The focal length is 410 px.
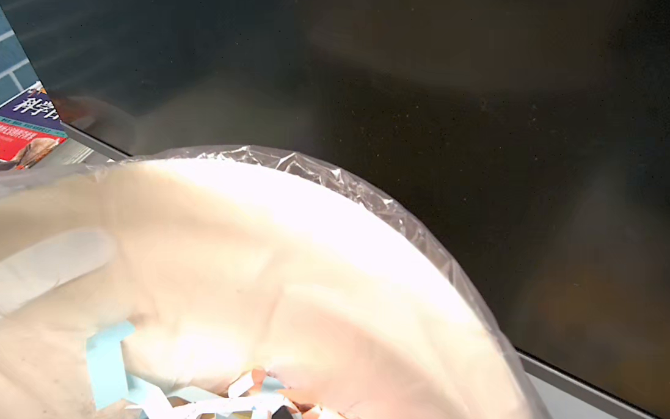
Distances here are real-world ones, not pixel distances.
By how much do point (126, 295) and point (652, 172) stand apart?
0.817 ft

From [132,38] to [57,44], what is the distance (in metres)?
0.093

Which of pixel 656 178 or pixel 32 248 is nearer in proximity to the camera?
pixel 656 178

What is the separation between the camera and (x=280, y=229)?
0.194m

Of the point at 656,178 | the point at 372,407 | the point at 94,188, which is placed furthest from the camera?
the point at 372,407

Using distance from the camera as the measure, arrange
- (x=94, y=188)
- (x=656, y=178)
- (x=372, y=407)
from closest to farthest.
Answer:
(x=656, y=178) < (x=94, y=188) < (x=372, y=407)

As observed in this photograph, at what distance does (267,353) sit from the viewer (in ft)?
0.891

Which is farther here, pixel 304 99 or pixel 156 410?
pixel 156 410

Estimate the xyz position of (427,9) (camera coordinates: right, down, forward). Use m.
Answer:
(0.033, -0.068, 0.151)

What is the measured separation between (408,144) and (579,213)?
0.075 meters

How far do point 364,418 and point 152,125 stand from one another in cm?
23.8

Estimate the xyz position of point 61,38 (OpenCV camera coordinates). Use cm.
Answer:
(-19.6, -11.4, 28.4)

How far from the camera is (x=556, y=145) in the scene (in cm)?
16.0

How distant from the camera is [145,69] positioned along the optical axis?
25.9 cm

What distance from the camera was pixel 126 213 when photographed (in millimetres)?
199

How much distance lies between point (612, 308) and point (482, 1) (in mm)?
143

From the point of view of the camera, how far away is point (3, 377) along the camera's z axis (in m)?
0.201

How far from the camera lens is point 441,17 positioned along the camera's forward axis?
0.495 feet

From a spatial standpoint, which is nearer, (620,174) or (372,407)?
(620,174)

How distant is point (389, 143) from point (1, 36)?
655mm

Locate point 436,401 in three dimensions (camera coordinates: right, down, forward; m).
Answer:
(0.042, 0.074, 0.171)

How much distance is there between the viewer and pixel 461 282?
0.440 ft

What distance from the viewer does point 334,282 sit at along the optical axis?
0.642ft
